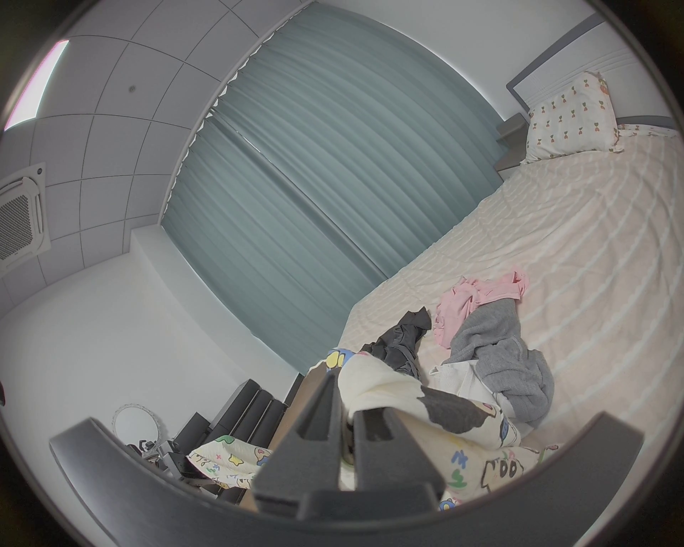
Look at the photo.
(1) how far between the spot at pixel 223,286 and the spot at pixel 428,160
[cm] Roughly is fine.
Solution: 240
(2) Let me know the depth of the spot at pixel 223,286. [cm] Roughly is fine.
Solution: 195
(3) Along the camera's optical axis, how much farther is the spot at pixel 254,217 than the spot at pixel 428,160, in cm? Roughly is fine.
Solution: 42
(4) Find the distance between the spot at pixel 378,177 and the camera. [cm] Roughly is fine.
Solution: 129
(5) Estimate the camera's range to the spot at pixel 278,222. [cm] Roughly is fine.
Solution: 157
(6) How long would a straight line from the spot at pixel 254,217 to the spot at pixel 278,222 be, in cm? Roughly is fine.
Solution: 26
